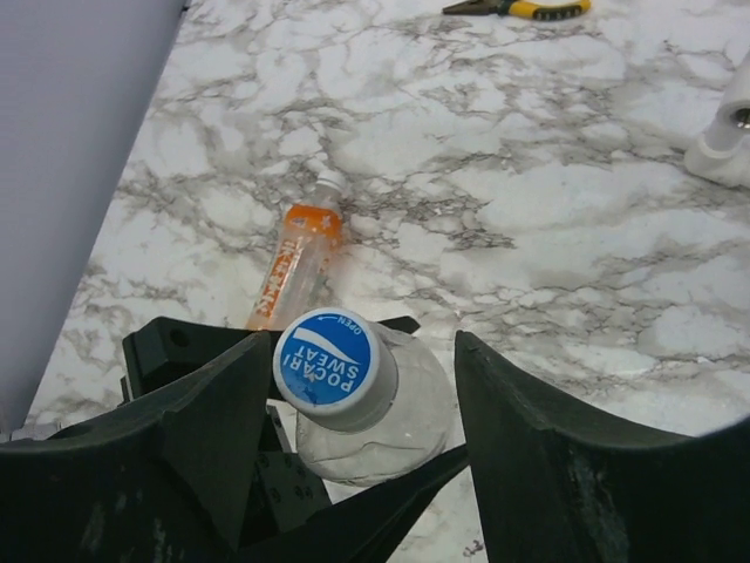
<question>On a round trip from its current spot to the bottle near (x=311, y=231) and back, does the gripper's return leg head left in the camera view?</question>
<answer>No.</answer>
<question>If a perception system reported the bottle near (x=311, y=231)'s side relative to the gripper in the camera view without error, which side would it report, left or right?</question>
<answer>Left.</answer>
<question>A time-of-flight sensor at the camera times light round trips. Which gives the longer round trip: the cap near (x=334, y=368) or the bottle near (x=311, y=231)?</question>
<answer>The bottle.</answer>
